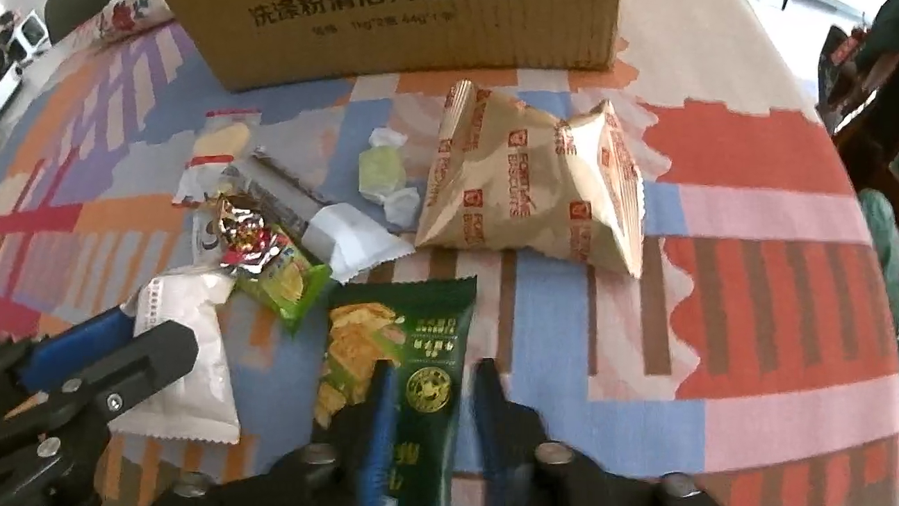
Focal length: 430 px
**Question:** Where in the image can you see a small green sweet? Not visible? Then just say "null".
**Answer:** x=383, y=171

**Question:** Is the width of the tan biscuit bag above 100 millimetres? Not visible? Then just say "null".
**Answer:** nope

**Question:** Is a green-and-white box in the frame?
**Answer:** nope

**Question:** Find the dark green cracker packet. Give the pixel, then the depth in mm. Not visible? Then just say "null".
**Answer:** x=421, y=376, 122 millimetres

